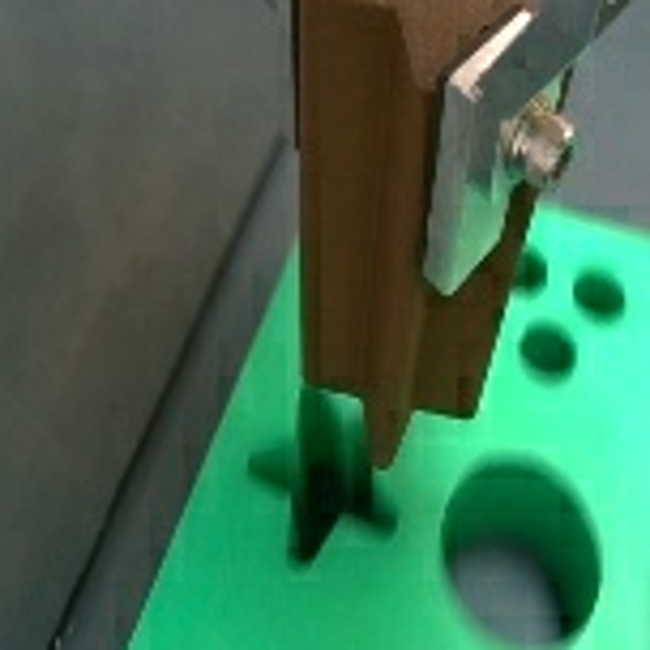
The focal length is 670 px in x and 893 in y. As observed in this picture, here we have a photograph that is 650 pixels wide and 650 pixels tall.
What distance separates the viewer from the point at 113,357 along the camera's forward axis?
29.8 centimetres

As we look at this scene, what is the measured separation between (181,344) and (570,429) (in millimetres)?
182

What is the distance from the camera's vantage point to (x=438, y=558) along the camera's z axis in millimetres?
221

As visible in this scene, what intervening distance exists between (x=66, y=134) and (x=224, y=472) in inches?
5.49

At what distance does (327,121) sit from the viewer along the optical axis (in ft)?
0.446

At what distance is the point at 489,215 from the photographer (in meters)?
0.125

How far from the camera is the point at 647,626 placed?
206mm

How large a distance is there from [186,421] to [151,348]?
0.030 metres

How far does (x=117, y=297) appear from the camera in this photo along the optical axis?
0.303 meters

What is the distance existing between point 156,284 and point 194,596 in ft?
0.437

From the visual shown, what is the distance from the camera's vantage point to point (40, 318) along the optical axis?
0.276 meters

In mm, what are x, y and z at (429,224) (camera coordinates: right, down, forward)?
(21, -15, 132)

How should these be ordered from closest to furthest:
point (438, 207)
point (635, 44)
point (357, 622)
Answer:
point (438, 207), point (357, 622), point (635, 44)

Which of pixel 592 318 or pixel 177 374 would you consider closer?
pixel 592 318

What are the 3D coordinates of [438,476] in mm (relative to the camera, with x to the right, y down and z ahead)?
(40, 40, 234)

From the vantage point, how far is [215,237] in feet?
1.147

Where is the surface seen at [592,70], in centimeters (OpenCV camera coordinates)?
(16.5, -11.8, 40.6)

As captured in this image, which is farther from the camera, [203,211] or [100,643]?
[203,211]

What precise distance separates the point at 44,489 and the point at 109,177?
0.355 ft

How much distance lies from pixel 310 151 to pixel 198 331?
0.669 ft

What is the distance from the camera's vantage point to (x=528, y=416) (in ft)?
0.796

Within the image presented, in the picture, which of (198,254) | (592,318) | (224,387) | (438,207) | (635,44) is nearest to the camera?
(438,207)

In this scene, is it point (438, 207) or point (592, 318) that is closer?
point (438, 207)
